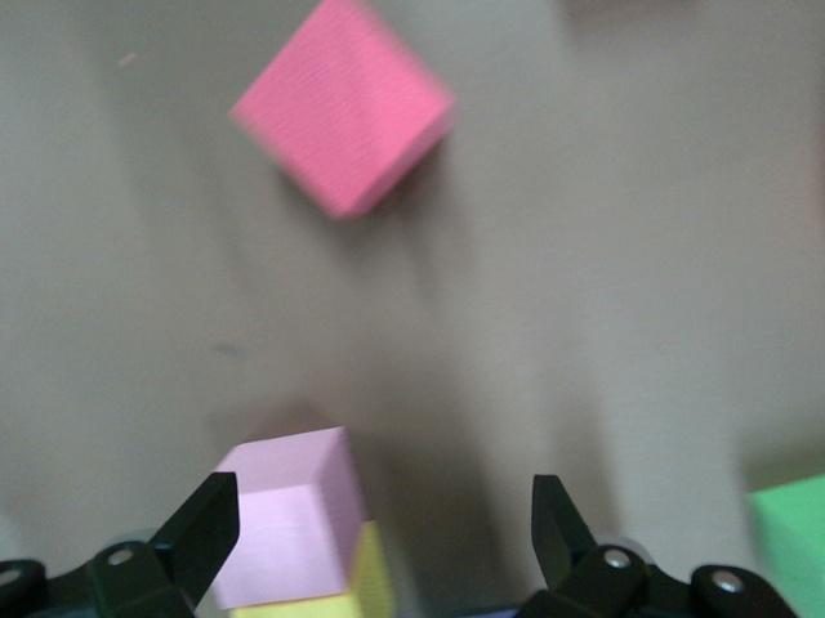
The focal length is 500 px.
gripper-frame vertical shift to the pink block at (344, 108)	13.7 cm up.
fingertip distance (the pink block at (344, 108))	14.3 cm.
